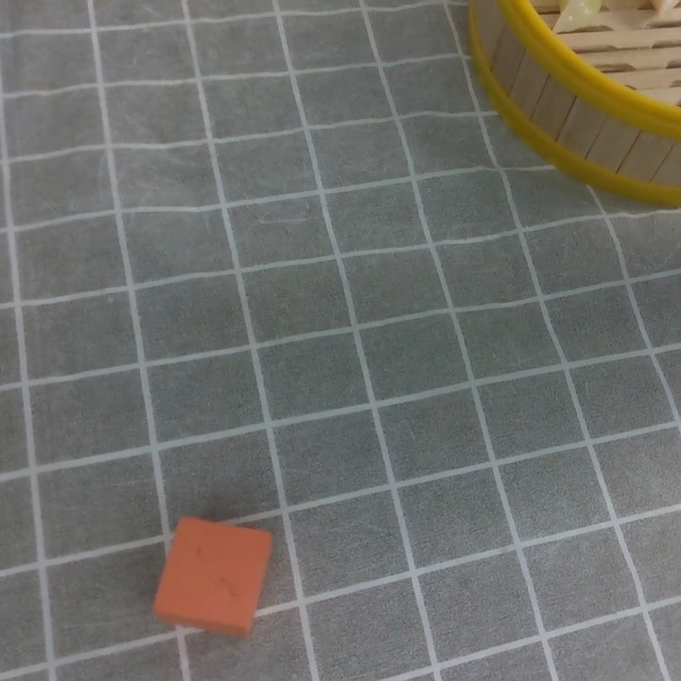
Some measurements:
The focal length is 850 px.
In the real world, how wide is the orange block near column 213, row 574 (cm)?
The true width of the orange block near column 213, row 574 is 3.7 centimeters.
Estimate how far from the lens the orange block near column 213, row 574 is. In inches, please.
The distance between the lens and the orange block near column 213, row 574 is 12.5 inches.
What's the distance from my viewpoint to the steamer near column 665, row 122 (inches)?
The z-distance from the camera to the steamer near column 665, row 122 is 16.2 inches.
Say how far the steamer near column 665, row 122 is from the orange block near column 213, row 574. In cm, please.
The actual distance between the steamer near column 665, row 122 and the orange block near column 213, row 574 is close to 28.7 centimeters.
